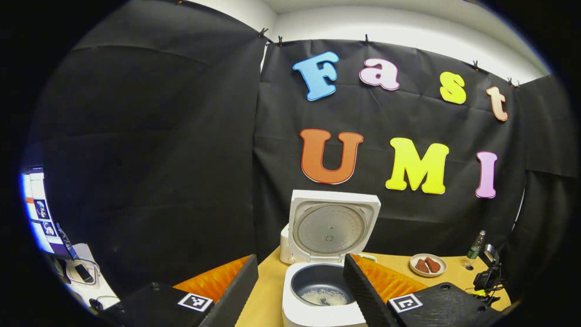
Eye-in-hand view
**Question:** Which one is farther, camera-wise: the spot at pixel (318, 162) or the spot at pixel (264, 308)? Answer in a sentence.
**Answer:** The spot at pixel (318, 162) lies farther out.

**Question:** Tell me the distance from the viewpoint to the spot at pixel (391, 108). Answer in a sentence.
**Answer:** I'd estimate 79.4 cm.

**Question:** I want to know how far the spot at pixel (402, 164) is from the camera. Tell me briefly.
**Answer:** Looks like 78.1 cm.

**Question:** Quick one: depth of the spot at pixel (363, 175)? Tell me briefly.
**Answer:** Roughly 83.8 cm.

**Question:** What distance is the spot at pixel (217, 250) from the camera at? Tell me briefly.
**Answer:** 75.5 cm, roughly.

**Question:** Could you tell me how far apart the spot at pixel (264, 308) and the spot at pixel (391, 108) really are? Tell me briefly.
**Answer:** Just about 105.7 cm.

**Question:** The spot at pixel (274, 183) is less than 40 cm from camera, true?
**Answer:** No

